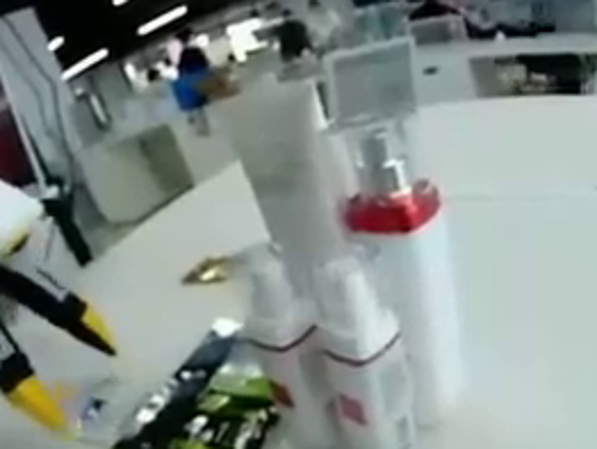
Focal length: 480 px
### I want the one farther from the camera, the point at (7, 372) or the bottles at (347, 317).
The point at (7, 372)

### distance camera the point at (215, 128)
2.97 m

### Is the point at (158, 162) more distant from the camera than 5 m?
No

